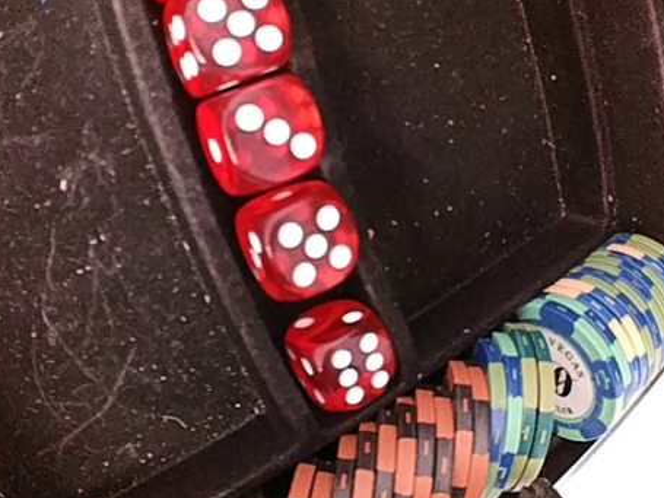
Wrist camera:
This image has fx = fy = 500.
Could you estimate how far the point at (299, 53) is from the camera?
8.4 centimeters.
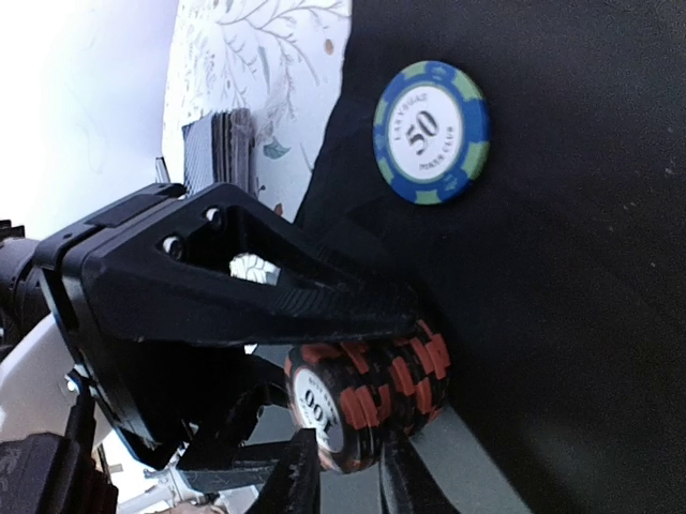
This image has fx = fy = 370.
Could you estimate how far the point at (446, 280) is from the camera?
9.6 centimeters.
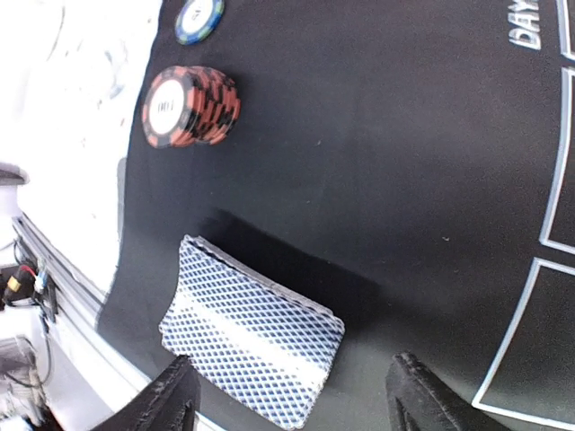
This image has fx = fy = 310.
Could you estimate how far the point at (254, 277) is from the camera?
12.8 centimeters.
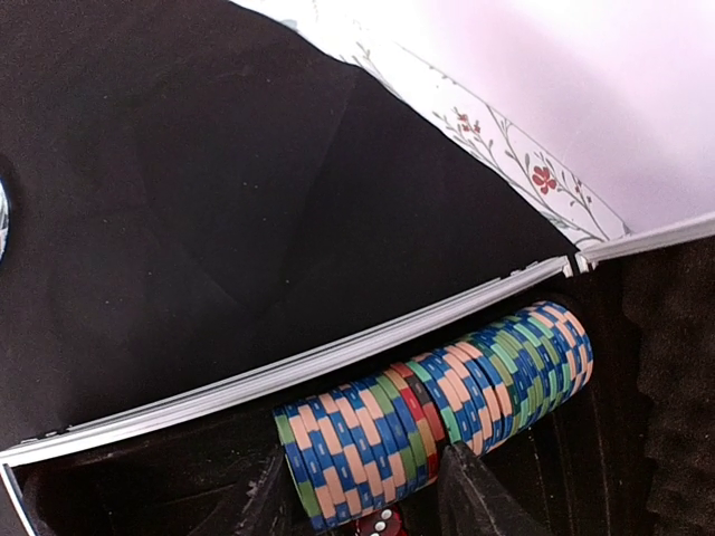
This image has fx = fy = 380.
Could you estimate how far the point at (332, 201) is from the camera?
14.1 centimeters.
